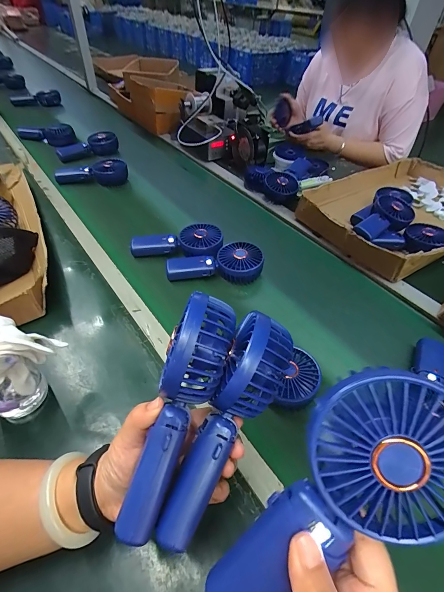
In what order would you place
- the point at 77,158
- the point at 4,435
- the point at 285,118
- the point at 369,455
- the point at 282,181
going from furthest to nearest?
the point at 285,118, the point at 77,158, the point at 282,181, the point at 4,435, the point at 369,455

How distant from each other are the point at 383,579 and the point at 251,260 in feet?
1.563

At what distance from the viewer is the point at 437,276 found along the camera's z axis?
2.124 ft

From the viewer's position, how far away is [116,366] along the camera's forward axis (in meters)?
0.442

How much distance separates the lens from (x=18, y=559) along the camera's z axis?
26.8cm

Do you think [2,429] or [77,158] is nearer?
[2,429]

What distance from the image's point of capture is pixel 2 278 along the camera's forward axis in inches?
20.41

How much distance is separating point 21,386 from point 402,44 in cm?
124.7

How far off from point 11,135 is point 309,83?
102.7 cm

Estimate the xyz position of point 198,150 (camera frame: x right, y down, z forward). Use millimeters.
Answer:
(-69, -418, 898)

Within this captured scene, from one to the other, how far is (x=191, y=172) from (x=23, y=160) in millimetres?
454

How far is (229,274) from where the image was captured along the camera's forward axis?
22.62 inches

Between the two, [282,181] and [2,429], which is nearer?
[2,429]

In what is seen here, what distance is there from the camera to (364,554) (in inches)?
6.95

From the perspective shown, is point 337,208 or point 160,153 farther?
point 160,153

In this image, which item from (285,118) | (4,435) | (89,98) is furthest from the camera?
(89,98)

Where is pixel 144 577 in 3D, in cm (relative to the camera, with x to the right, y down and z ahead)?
(-7.4, 26.8, 29.7)

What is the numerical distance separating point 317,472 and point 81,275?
0.514m

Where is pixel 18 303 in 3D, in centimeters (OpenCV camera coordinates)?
(-29.9, 1.1, 45.9)

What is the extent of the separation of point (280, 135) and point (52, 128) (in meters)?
0.743

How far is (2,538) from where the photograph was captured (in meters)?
0.255

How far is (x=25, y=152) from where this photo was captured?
2.843ft

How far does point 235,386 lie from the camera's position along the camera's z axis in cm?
23.2
